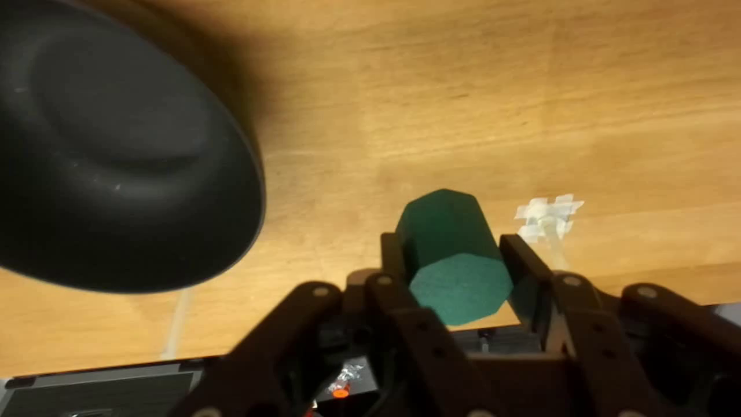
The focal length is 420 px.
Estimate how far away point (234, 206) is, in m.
0.257
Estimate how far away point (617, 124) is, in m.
0.270
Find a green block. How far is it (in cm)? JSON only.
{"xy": [461, 281], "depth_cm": 14.3}
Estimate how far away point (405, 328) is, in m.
0.096
